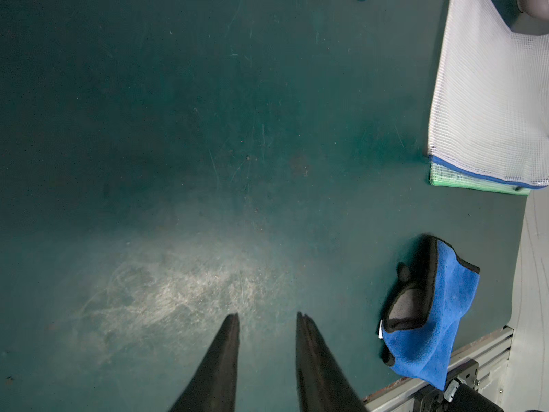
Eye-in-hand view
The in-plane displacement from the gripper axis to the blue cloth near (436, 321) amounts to 19.8 centimetres to the right and 15.7 centimetres down.
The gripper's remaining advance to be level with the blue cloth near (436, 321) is 12.3 centimetres.
